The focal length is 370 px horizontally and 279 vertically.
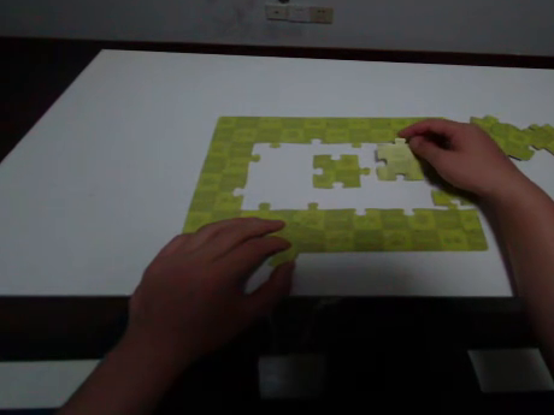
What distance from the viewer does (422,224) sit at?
398 millimetres

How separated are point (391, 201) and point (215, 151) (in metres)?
0.225

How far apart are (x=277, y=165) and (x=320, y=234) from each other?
0.119 meters

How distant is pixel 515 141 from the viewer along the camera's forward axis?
43.1cm

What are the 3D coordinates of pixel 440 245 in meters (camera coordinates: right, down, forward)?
(0.169, 0.053, 0.387)

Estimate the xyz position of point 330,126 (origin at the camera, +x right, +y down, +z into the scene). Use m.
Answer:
(0.069, -0.137, 0.474)

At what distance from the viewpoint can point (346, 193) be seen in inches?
16.79

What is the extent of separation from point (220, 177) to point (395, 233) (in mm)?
213

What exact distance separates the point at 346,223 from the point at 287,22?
121.4 centimetres

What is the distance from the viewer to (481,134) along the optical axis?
1.165 feet

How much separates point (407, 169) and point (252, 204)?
18.3 cm

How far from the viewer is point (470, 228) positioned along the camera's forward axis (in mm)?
389

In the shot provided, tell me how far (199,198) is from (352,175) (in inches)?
6.80

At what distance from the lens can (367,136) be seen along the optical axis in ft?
1.512

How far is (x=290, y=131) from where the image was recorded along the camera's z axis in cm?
47.5

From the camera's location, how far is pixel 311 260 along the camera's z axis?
1.313ft

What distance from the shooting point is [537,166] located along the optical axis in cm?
42.3

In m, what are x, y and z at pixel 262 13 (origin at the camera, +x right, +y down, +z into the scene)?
(-0.072, -0.905, 1.195)
